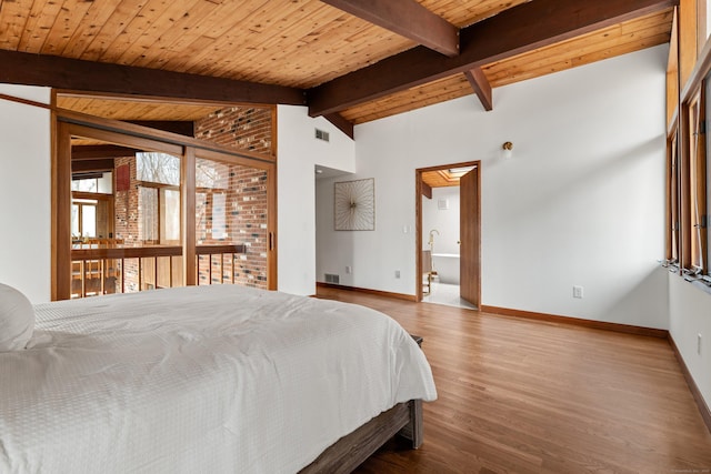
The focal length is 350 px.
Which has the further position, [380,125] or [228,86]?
[380,125]

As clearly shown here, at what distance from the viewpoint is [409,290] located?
540cm

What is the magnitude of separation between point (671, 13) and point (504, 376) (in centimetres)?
354

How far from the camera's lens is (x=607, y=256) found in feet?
12.5

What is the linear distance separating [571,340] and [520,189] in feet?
6.09

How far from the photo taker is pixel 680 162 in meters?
2.69

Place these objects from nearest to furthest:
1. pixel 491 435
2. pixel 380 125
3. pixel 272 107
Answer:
pixel 491 435 < pixel 272 107 < pixel 380 125

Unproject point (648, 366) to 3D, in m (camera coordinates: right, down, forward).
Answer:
(2.28, 1.01, 2.73)

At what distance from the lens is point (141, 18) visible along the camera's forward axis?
2695 millimetres

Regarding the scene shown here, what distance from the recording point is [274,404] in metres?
1.06

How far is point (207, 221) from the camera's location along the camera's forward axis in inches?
158

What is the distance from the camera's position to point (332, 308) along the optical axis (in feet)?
5.41

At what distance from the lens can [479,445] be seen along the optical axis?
1.72 m

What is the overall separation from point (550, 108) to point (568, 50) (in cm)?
61

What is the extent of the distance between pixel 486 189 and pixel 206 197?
3489 mm

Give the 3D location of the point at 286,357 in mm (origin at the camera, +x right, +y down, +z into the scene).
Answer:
(-225, 392, 1135)

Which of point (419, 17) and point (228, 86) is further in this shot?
point (228, 86)

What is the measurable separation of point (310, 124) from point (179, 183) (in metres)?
2.14

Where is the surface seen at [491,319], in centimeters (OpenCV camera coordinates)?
(164, 99, 423)

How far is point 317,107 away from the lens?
16.1ft

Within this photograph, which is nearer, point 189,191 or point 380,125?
point 189,191

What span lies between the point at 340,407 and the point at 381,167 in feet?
15.7

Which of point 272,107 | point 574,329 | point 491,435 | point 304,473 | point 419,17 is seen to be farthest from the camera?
point 272,107
